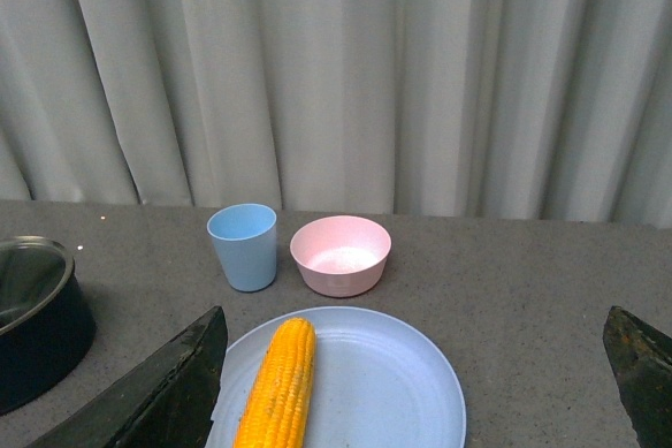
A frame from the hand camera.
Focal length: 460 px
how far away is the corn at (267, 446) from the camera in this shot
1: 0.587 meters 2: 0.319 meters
2: 0.319 meters

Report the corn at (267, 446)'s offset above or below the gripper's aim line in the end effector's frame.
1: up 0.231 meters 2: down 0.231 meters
2: down 0.231 meters

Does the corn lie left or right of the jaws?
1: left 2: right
1: left

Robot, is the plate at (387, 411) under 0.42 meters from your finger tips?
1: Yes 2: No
1: Yes

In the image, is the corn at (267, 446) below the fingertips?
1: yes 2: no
1: yes

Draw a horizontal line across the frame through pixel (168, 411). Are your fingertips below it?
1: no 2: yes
1: no

